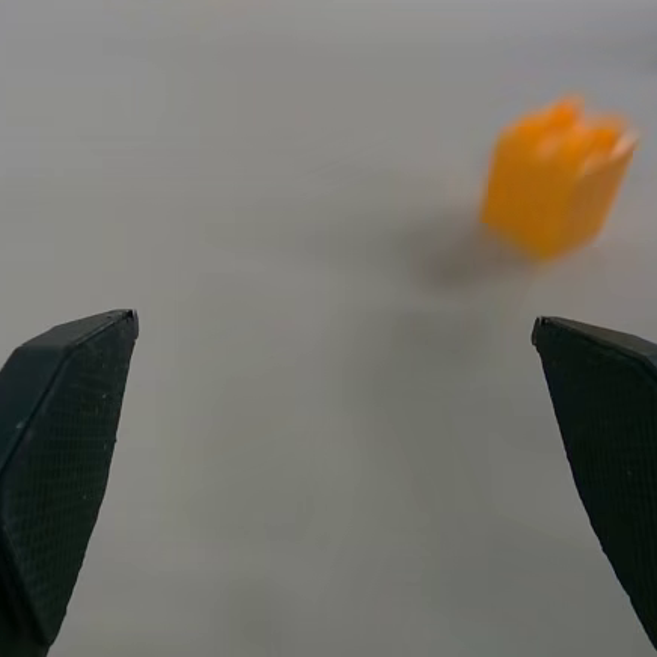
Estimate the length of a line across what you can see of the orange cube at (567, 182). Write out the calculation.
Physical span ≈ 4.3 cm
Edge pixels: (495, 151), (612, 202)
Span in the image = √((612 − 495)² + (202 − 151)²) = 128 px
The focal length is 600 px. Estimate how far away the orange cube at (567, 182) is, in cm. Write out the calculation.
Distance = focal length × physical span ÷ span in the image = 600 × 4.3 ÷ 128 = 20.2 cm
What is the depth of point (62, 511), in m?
0.070
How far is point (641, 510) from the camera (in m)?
0.071
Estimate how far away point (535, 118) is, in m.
0.202
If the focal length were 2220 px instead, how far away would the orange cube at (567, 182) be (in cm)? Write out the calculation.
Distance = focal length × physical span ÷ span in the image = 2220 × 4.3 ÷ 128 = 74.6 cm
